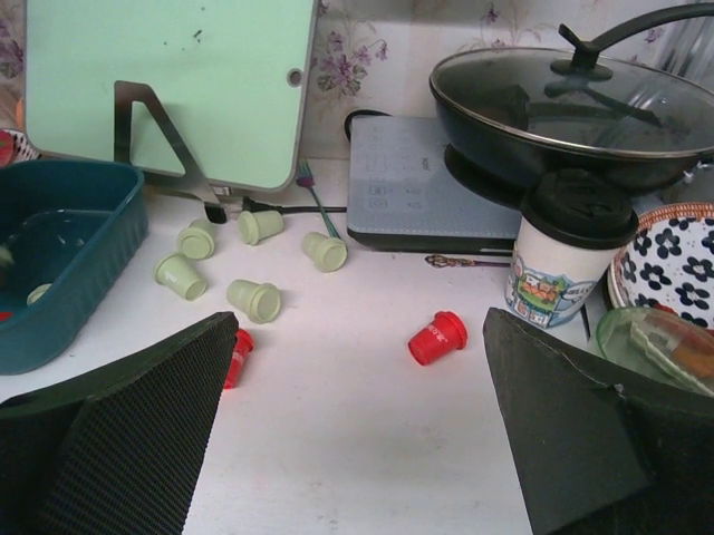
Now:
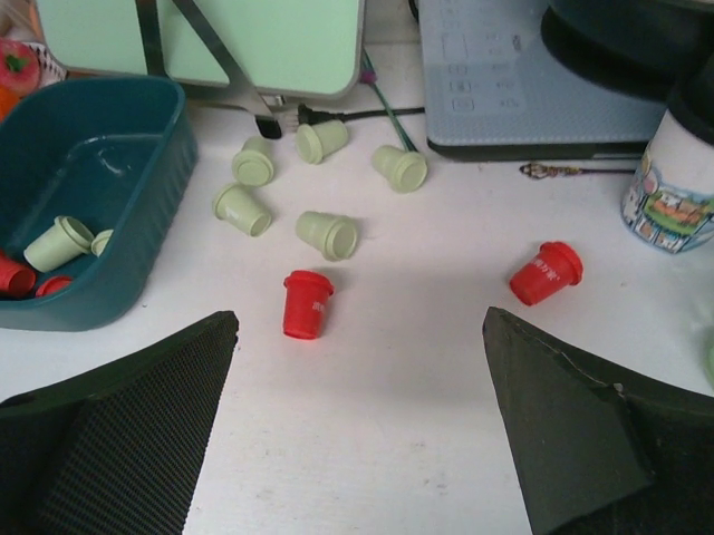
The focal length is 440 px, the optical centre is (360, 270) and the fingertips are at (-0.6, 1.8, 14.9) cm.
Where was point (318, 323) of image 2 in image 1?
[236, 374]
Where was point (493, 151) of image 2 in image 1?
[401, 240]
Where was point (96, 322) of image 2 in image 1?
[20, 367]
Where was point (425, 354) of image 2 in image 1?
[331, 405]
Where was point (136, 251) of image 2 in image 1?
[75, 302]
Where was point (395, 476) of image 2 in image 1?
[291, 512]
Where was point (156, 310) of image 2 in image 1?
[83, 360]
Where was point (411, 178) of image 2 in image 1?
[332, 259]
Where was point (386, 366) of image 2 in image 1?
[295, 414]
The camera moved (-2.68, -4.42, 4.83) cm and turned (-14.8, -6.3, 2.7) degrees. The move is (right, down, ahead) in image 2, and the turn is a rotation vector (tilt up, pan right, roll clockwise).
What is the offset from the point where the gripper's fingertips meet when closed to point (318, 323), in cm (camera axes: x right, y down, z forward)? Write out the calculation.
Same point in image 1: (236, 374)
Lens distortion: small
Without the rotation = (236, 374) rotated by (14.8, 6.3, -2.7) degrees = (292, 262)
Disparity in y = 262 - 323 = -61 px
Pixels from centre = 262 - 270 = -8 px
Depth = (focal length * move down - pixels from centre * move ahead) / disparity = (440 * (-4.42) - (-8) * 4.83) / (-61) = (-1944.8 - (-38.64)) / (-61) = -1906.16 / (-61) = 31.2 cm
Right of the camera = (x - centre x) * depth / focal length = (318 - 360) * 31.2 / 440 = -3.0 cm
Down from the camera = (y - centre y) * depth / focal length = (323 - 270) * 31.2 / 440 = 3.8 cm
Offset = (right, down, depth) - fingertips = (-3.0, 3.8, 31.2) - (-0.6, 1.8, 14.9) = (-2.4, 2.0, 16.3) cm
If I closed now, would that point be between the fingertips? no
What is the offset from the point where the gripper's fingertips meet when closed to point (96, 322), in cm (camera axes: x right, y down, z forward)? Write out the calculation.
Same point in image 1: (20, 367)
Lens distortion: small
Without the rotation = (20, 367) rotated by (14.8, 6.3, -2.7) degrees = (101, 262)
Disparity in y = 262 - 322 = -60 px
Pixels from centre = 262 - 270 = -8 px
Depth = (focal length * move down - pixels from centre * move ahead) / disparity = (440 * (-4.42) - (-8) * 4.83) / (-60) = (-1944.8 - (-38.64)) / (-60) = -1906.16 / (-60) = 31.8 cm
Right of the camera: about -19.3 cm
Down from the camera: about 3.8 cm
Offset = (right, down, depth) - fingertips = (-19.3, 3.8, 31.8) - (-0.6, 1.8, 14.9) = (-18.7, 2.0, 16.9) cm
If I closed now, would that point be between the fingertips? no
